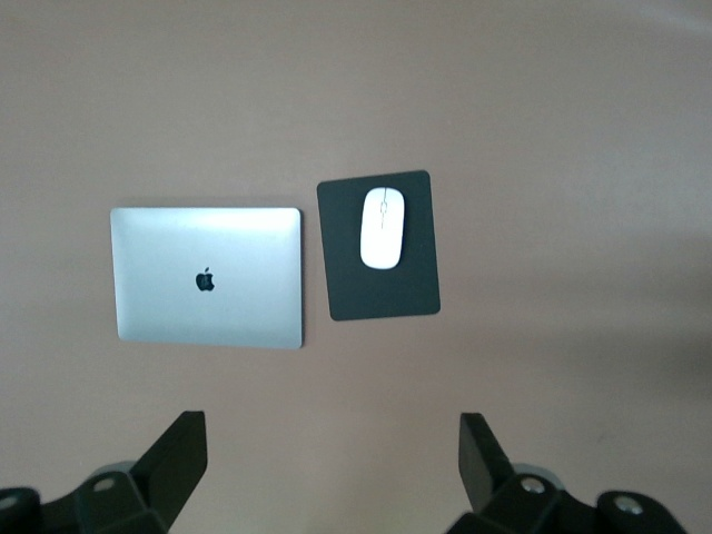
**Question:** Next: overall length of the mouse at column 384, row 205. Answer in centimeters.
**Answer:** 11.6 cm

